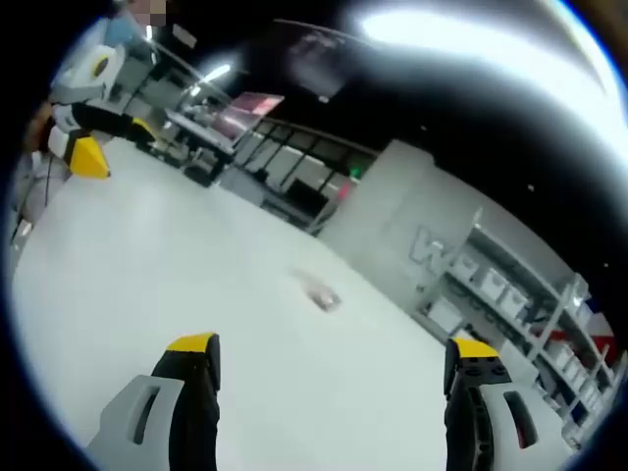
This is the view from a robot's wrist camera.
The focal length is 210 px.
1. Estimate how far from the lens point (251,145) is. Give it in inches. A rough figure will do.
~193in
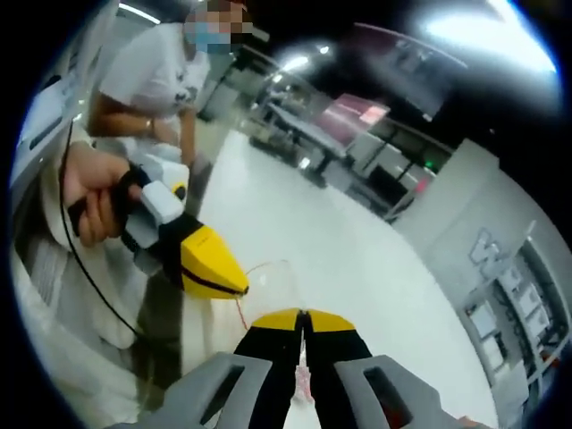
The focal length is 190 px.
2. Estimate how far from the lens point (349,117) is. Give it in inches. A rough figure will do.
~25in
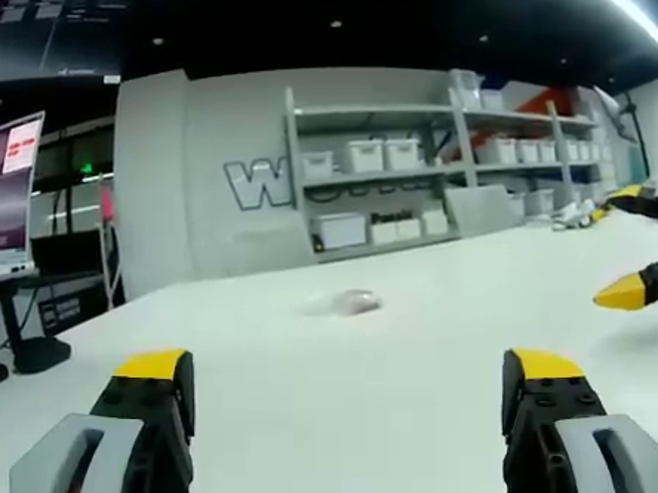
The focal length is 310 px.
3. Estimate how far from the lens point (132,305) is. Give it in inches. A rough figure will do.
~27in
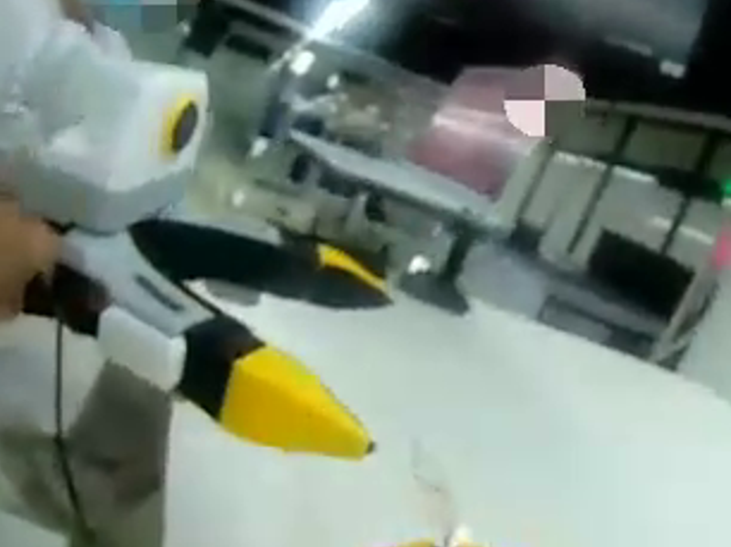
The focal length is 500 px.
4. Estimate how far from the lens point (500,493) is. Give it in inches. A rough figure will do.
~11in
